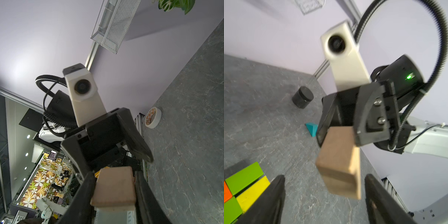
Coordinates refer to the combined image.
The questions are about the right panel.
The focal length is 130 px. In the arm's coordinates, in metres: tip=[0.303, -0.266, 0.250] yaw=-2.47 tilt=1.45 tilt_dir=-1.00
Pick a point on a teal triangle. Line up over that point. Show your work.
Teal triangle: at (312, 129)
Going straight down, the gripper lands at: (322, 181)
Offset right in the image ≈ 0.121 m (as if seen from straight overhead; perspective puts the point's pixel left of the landing spot)
Offset up in the image ≈ 0.295 m
Image right, in the arm's axes = (cos(yaw), sin(yaw)) = (cos(-2.47), sin(-2.47)) = (-0.783, -0.622)
Image up, in the arm's axes = (-sin(yaw), cos(yaw)) = (0.622, -0.783)
Move = offset right * image right + offset up * image up = 0.121 * (-0.783, -0.622) + 0.295 * (0.622, -0.783) = (0.089, -0.306) m
Goal = tip + move = (0.303, -0.266) + (0.089, -0.306) = (0.392, -0.572) m
Distance to move = sqrt(0.089^2 + (-0.306)^2) = 0.319 m
Lined up before the move (within 0.02 m)? 0.319 >= 0.02, so no
